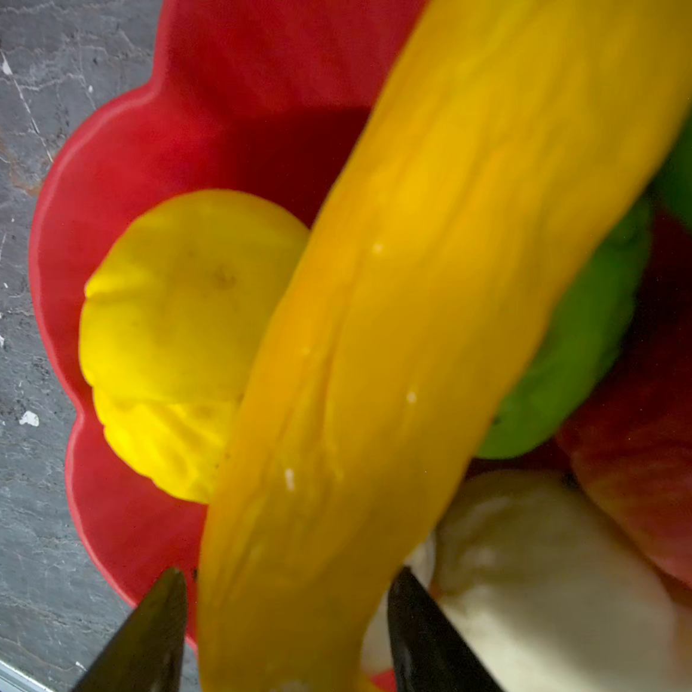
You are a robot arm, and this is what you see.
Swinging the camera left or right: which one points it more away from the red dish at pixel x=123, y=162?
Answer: right
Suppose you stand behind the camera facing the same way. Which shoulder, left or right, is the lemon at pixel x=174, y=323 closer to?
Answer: left
